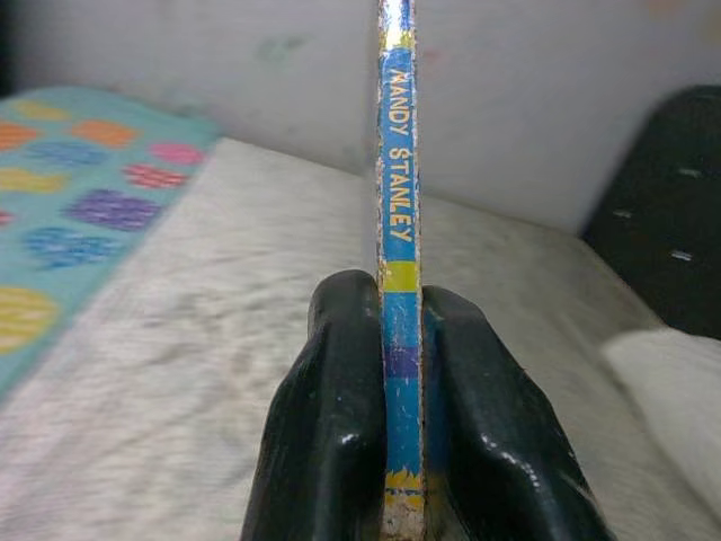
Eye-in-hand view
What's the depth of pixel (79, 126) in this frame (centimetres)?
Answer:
104.0cm, roughly.
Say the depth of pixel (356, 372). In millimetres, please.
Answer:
Somewhere near 63mm.
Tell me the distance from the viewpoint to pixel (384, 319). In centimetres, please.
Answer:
Looks like 7.6cm.
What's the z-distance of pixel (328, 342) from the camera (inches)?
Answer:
Looks like 2.7in.
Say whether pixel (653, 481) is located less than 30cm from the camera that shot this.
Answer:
No
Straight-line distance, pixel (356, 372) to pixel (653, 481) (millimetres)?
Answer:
Close to 784mm.
